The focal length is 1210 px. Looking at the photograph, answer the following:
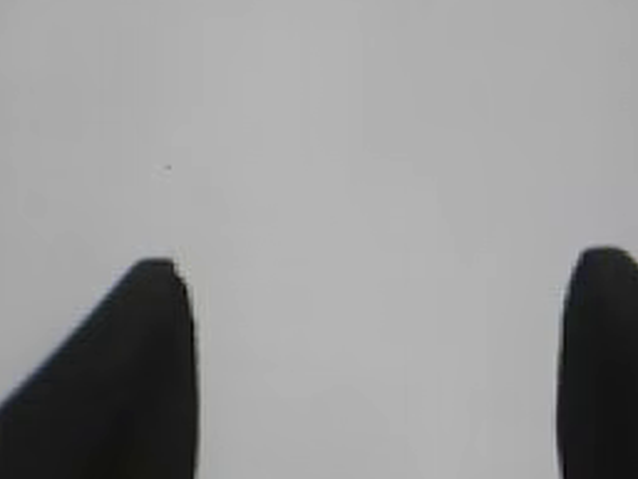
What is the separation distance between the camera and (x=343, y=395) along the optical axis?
0.338 m

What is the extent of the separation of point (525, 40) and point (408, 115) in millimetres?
50

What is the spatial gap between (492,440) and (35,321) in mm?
135

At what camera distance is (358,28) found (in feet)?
1.345

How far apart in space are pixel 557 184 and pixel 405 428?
0.090 m

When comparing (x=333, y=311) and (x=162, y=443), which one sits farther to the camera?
(x=333, y=311)

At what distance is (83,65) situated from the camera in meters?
0.413

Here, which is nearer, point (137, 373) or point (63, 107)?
point (137, 373)

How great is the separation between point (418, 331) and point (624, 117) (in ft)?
0.325

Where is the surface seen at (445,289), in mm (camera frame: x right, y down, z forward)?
(36, 14, 353)

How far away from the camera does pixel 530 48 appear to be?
1.304 ft

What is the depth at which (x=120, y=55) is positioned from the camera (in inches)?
16.31

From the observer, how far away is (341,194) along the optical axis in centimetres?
37.4

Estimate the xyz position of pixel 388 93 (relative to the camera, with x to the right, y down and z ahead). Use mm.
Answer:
(23, -48, 394)

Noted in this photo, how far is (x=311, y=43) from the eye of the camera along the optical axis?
0.409 meters

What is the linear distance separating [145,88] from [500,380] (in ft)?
0.509

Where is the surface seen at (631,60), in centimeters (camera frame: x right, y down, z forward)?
(10.3, -5.8, 39.1)

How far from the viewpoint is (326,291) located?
0.356 m

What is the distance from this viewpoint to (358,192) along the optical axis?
37.4 cm

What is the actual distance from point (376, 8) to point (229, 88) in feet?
0.192
